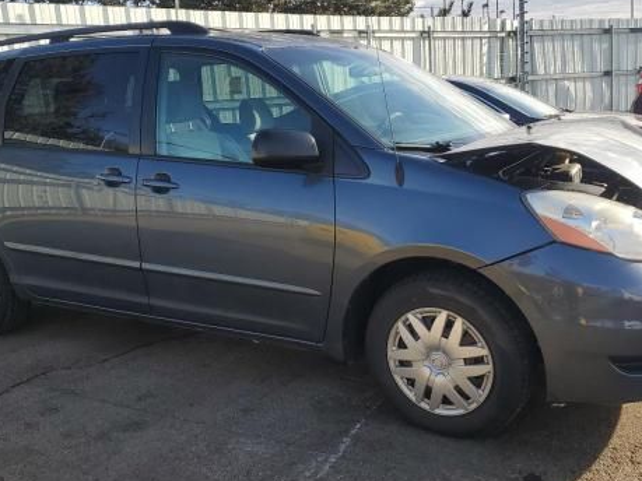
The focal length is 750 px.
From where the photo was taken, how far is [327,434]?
3.36 meters

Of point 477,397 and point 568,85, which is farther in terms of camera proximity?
point 568,85

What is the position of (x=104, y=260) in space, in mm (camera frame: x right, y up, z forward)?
(-1181, -110, 4089)

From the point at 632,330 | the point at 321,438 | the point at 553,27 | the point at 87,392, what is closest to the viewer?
the point at 632,330

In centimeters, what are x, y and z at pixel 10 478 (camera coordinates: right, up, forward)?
(-128, -99, 312)

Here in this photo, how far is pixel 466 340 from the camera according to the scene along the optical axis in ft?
10.2

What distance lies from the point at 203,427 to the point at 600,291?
1.87m

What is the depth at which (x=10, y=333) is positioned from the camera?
16.1 ft

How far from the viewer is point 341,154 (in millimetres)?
3320

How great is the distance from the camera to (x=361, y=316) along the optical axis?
3430mm

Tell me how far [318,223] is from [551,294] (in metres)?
1.05

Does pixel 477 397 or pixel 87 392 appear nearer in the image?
pixel 477 397

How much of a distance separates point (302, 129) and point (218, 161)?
18.9 inches

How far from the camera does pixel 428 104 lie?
3984mm

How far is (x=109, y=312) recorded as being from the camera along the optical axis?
166 inches

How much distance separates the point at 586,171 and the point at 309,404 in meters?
1.72

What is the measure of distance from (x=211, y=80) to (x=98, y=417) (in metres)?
1.76

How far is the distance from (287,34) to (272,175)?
1159mm

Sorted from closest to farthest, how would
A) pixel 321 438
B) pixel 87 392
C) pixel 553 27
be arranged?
pixel 321 438
pixel 87 392
pixel 553 27

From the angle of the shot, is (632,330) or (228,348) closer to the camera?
(632,330)

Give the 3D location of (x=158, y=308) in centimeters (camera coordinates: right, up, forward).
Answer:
(-86, -36, 396)

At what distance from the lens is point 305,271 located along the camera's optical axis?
134 inches

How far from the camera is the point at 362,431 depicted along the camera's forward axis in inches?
132
